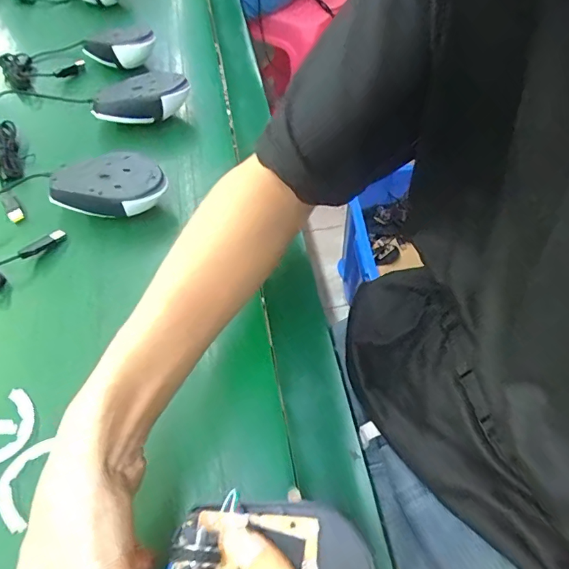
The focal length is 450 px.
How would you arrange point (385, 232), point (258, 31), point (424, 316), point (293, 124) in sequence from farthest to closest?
point (258, 31) → point (385, 232) → point (424, 316) → point (293, 124)

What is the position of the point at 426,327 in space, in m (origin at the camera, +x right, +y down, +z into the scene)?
(0.129, 0.039, 0.408)

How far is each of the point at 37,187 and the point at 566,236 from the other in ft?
1.55

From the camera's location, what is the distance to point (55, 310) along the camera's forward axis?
43.0 cm

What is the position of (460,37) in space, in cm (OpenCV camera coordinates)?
(9.2, -12.9, 23.4)

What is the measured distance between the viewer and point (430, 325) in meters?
0.40

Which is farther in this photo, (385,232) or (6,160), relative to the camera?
(385,232)

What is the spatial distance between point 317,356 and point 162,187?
232mm

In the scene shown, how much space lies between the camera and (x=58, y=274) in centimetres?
44.2

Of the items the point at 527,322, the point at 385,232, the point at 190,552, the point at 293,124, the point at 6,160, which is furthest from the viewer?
the point at 385,232

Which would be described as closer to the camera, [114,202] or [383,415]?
[383,415]

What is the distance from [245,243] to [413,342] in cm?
19.4

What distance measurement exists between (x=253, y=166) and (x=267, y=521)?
0.790ft

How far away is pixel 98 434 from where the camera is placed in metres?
0.23

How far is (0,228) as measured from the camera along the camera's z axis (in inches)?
18.43

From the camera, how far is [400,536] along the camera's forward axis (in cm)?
36.9

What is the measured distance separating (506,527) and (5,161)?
1.971 feet

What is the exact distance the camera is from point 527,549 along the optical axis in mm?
312

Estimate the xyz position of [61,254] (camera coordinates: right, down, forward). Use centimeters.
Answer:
(-22.4, -3.0, 44.9)

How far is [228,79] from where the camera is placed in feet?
2.06

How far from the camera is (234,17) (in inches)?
28.29

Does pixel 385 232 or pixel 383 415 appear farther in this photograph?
pixel 385 232

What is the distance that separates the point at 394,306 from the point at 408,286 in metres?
0.03
